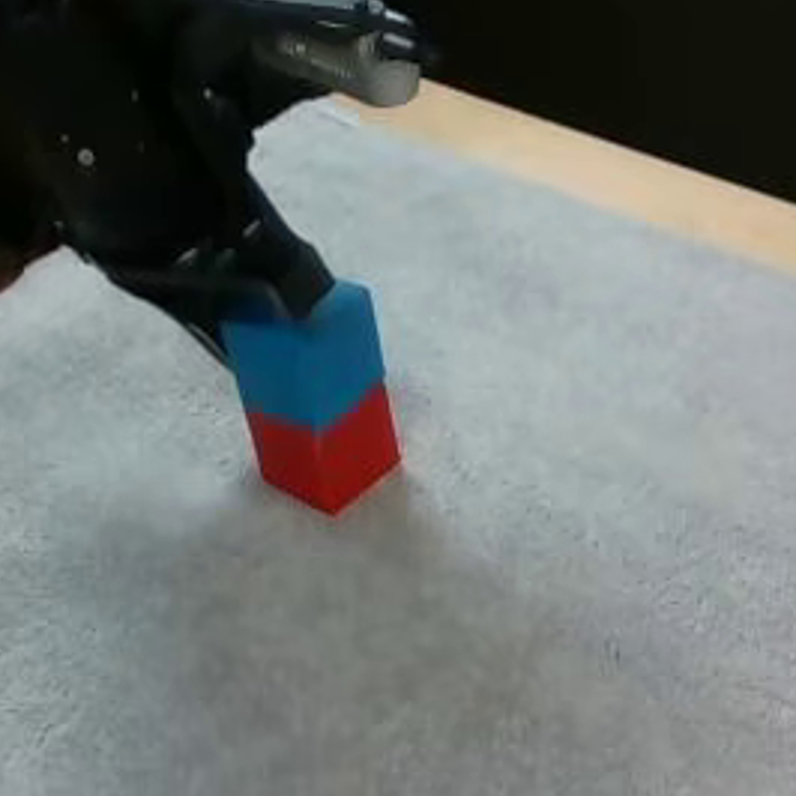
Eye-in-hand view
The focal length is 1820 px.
How far is the red cube seen at [324, 447] to the blue cube seen at [306, 357]? [centimeters] Round it. Number only. 4
Could a parallel gripper set to 10 centimeters close around the blue cube seen at [306, 357]? (Y/N) Y
